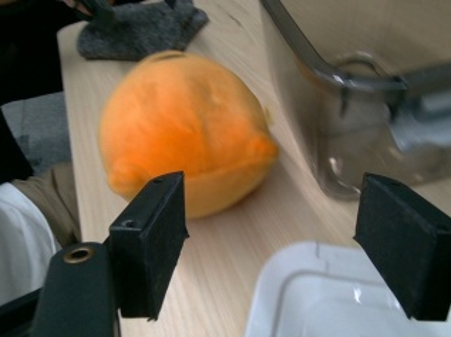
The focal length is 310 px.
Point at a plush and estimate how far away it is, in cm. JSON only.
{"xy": [184, 122], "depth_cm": 18.9}
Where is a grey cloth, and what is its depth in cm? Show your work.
Position in the image: (150, 29)
Endpoints: (81, 34), (201, 28)
Size in pixels = √((201 - 81)² + (34 - 28)²) = 120 px
Real size ≈ 17.2 cm
Depth = focal length × real size / size in pixels = 310 × 17.2 / 120 = 44.4 cm
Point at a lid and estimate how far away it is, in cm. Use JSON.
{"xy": [325, 300], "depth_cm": 20.4}
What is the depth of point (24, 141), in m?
1.404
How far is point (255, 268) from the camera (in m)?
0.225
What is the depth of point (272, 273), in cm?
20.9
